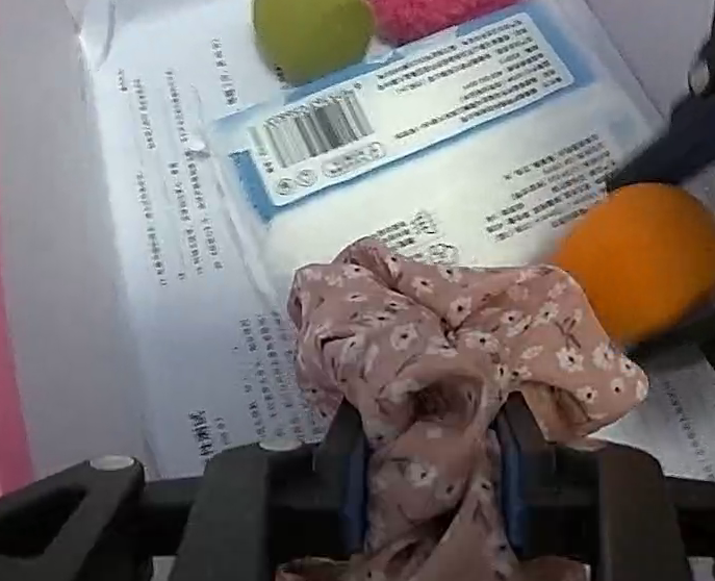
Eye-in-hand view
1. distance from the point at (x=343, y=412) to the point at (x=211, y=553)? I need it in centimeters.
Around 5.7 cm
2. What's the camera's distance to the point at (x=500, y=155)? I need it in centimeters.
Around 23.9 cm
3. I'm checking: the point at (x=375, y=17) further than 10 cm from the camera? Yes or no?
Yes
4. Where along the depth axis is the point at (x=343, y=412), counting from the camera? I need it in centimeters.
Around 13.4 cm
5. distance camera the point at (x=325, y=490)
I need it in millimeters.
Around 109 mm
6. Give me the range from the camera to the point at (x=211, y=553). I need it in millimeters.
Around 79 mm
